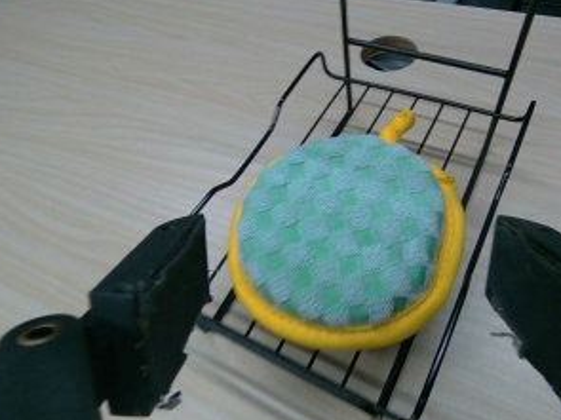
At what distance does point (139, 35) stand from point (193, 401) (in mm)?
384

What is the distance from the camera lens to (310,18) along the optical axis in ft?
1.350

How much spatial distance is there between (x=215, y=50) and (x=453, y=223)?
30.6cm

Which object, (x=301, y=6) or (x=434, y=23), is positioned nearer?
(x=434, y=23)

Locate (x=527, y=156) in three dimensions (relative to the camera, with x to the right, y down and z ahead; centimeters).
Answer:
(16.9, -3.6, 26.9)

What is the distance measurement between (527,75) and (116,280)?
34.8 centimetres

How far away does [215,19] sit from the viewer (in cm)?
44.4

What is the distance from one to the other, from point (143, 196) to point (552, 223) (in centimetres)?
28.2

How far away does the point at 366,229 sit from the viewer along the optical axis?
0.190 metres

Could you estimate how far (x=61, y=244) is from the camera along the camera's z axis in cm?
31.2

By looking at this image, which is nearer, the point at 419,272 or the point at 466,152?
the point at 419,272

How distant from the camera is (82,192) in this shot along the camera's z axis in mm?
337

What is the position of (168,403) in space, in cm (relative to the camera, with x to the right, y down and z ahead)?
(-6.1, 10.7, 23.1)

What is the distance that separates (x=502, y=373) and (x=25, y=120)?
1.451 feet

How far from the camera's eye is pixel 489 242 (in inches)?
9.46

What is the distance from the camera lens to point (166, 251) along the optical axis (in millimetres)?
79

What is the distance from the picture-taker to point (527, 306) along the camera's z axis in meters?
0.078

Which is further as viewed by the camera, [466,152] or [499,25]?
[499,25]

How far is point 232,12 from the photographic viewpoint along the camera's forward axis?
1.461ft

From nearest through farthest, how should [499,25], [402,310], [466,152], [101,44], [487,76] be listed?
1. [402,310]
2. [466,152]
3. [487,76]
4. [499,25]
5. [101,44]

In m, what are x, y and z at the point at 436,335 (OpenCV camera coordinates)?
(0.085, 0.069, 0.218)

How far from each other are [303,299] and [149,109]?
26.8cm

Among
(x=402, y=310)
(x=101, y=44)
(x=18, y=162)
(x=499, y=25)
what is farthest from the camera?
(x=101, y=44)
